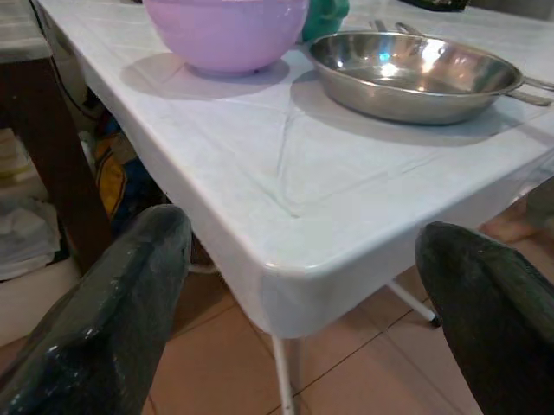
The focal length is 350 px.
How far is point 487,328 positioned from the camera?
0.227ft

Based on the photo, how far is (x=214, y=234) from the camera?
0.611 ft

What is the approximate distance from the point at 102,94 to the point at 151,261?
1.087ft

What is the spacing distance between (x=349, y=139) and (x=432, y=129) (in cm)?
6.8

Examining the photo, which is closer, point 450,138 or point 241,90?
point 450,138

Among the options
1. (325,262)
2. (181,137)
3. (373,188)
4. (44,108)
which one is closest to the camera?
(325,262)

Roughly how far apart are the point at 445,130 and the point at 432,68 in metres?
0.094

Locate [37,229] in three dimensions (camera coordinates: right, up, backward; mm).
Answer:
(-547, -54, -790)

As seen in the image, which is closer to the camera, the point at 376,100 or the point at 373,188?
the point at 373,188

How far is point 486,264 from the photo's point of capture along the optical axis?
7.3 centimetres

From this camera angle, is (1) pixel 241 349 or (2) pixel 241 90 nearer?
(2) pixel 241 90

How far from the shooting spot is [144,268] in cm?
6.8

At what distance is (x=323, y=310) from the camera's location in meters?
0.165

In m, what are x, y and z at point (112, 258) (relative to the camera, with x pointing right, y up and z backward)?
(-0.032, -0.010, -0.068)

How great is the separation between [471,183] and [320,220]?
0.322 feet

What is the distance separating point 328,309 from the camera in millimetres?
167

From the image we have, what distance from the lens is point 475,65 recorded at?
299 millimetres

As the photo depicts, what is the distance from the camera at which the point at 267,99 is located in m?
0.282

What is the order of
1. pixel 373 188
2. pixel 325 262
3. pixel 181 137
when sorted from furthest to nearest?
pixel 181 137
pixel 373 188
pixel 325 262

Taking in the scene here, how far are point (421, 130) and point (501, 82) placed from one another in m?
0.081

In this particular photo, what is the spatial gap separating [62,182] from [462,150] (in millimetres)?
505

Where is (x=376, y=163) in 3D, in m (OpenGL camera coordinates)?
(0.059, 0.026, -0.216)

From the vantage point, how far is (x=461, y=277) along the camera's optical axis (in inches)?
3.09
